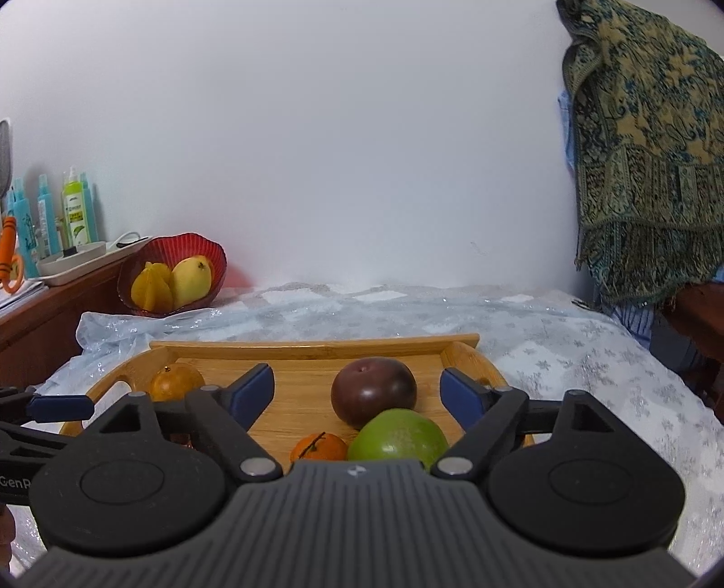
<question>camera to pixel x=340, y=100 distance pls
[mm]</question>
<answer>565 millimeters</answer>
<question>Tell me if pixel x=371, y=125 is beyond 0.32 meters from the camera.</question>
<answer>yes</answer>
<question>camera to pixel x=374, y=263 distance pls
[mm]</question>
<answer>667 millimeters</answer>
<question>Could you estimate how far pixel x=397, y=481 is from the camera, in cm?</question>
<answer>5.3 centimeters</answer>
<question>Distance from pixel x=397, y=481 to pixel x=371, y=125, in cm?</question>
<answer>62.4 centimeters</answer>
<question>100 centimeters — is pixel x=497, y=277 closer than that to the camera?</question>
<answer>yes</answer>
